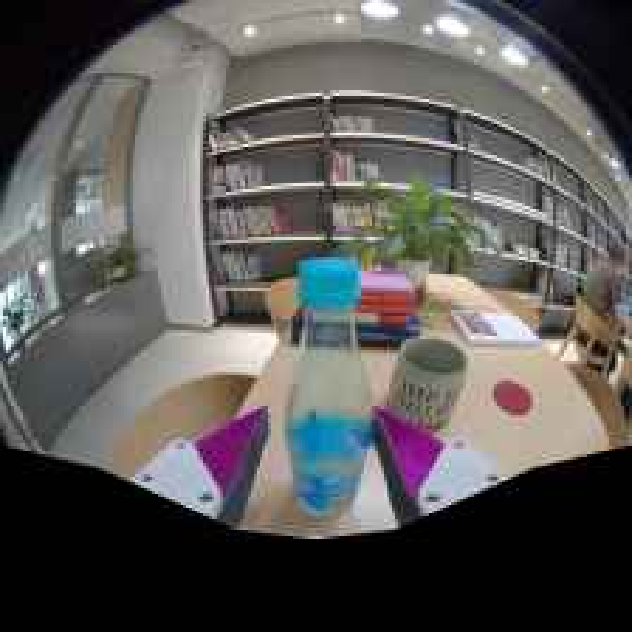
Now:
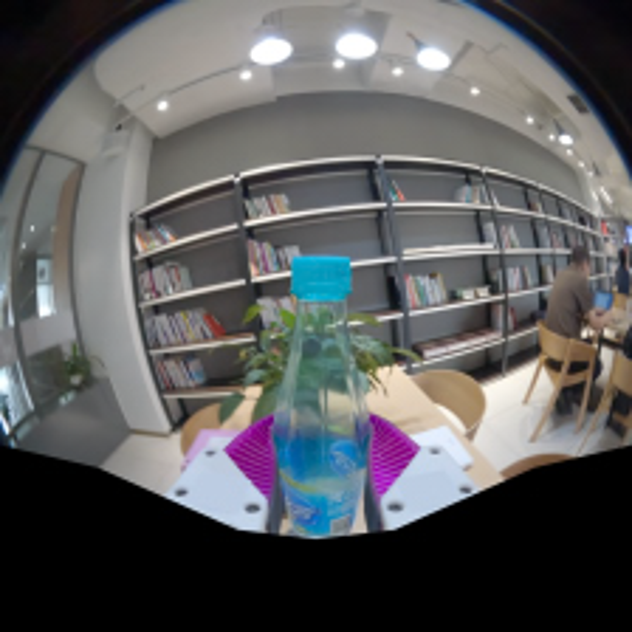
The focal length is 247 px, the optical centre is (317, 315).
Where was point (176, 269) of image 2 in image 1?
[251, 167]
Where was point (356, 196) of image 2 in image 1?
[436, 134]
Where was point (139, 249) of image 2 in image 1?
[213, 147]
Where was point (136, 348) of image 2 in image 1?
[196, 239]
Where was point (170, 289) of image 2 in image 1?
[243, 184]
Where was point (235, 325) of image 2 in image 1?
[304, 225]
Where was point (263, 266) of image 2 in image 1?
[343, 174]
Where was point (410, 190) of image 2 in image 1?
[485, 144]
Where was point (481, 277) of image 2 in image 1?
[533, 241]
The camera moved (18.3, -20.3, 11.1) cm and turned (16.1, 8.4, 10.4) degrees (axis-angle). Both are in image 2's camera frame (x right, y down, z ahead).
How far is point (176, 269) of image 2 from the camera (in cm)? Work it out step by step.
Same point in image 1: (251, 167)
Lens distortion: too large to triangulate
Depth: about 178.0 cm
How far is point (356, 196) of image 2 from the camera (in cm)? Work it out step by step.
Same point in image 1: (436, 134)
Lens distortion: too large to triangulate
Depth: about 190.6 cm
